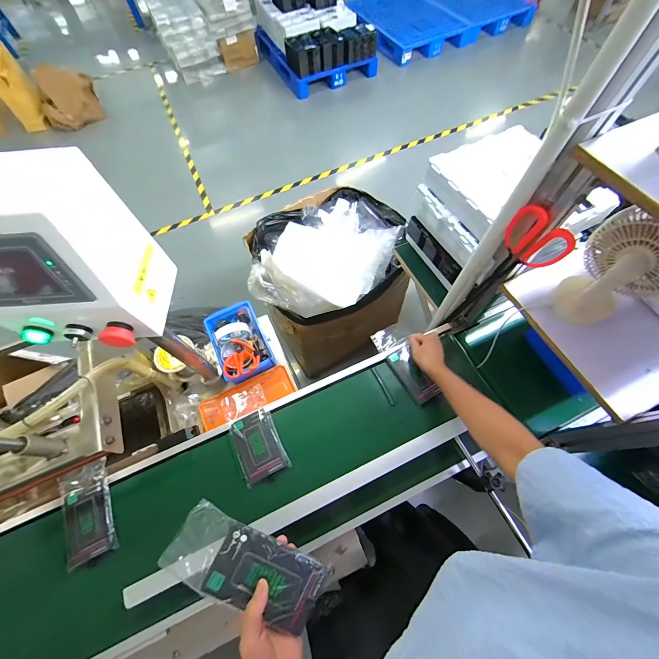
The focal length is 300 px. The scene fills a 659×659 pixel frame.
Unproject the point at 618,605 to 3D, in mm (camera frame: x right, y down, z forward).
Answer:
(202, 193, 210)

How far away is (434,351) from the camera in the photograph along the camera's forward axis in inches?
24.73

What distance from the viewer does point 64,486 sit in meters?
0.625

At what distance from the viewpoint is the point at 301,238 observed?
112.6 cm

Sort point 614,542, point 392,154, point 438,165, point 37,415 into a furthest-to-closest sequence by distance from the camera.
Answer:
point 392,154, point 438,165, point 37,415, point 614,542

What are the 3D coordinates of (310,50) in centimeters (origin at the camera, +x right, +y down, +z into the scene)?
(-13.4, -196.4, 211.0)

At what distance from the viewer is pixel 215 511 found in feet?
1.231

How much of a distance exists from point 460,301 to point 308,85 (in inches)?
96.56

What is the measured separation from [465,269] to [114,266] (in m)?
0.631

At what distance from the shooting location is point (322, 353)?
1.376m

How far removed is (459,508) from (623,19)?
4.466 ft

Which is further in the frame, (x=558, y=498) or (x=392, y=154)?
(x=392, y=154)

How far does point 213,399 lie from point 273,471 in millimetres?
252

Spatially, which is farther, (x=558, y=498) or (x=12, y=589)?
(x=12, y=589)

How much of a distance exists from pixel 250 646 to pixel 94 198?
51.2 cm

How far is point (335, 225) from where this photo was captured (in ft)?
3.924

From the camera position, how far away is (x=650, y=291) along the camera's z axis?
490 millimetres

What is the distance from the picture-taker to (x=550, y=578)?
25.9 centimetres

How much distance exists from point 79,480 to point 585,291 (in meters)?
1.064

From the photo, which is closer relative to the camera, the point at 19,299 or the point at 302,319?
the point at 19,299

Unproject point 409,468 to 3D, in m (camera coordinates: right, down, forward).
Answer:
(0.176, 0.306, 0.661)

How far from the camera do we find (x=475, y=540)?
3.499 ft

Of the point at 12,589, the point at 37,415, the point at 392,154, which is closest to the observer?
the point at 37,415
